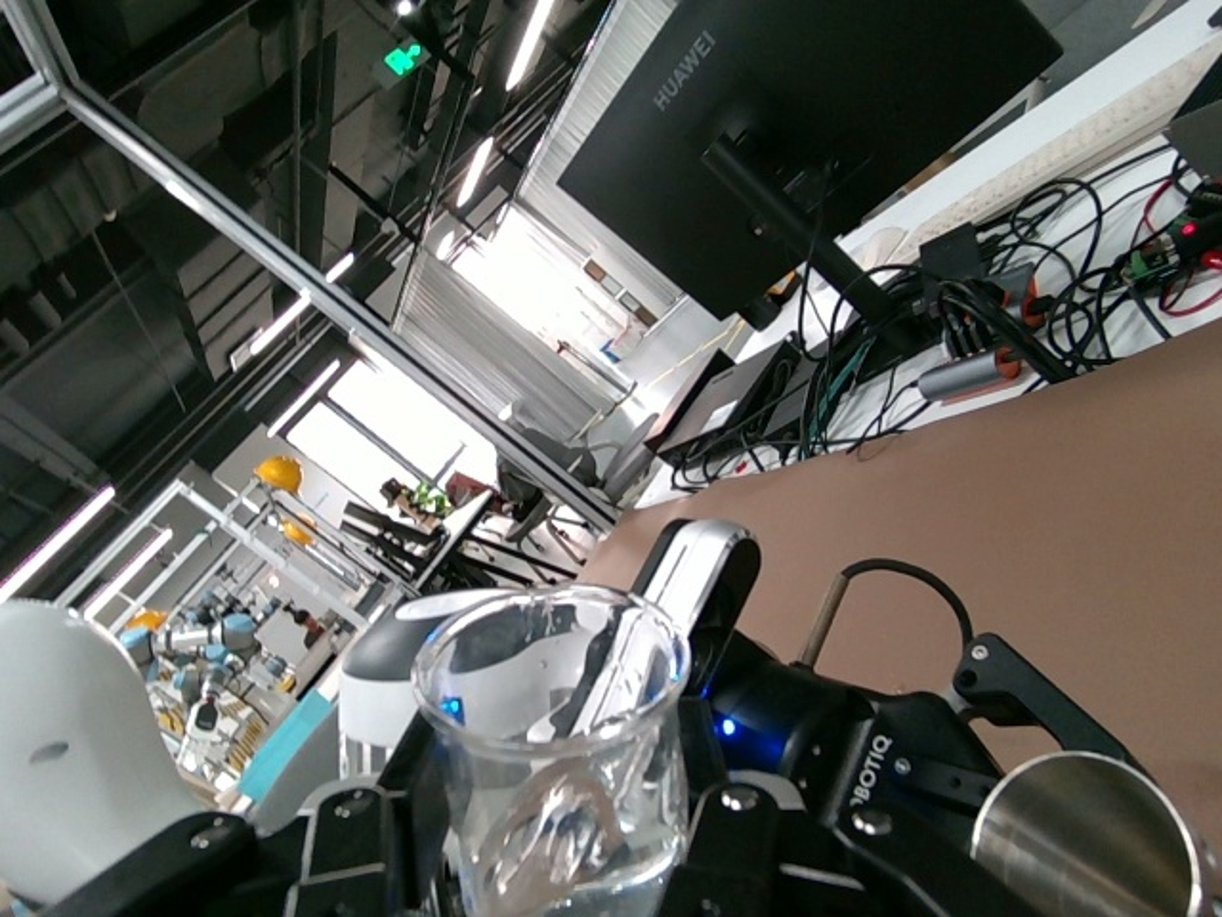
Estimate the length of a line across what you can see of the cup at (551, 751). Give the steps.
Physical size: about 4.4 cm
Edge pixels: (443, 751), (680, 751)
Apparent size = 680 - 443 = 237 px
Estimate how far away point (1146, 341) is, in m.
0.543
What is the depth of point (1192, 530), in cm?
39.5
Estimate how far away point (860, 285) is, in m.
0.850
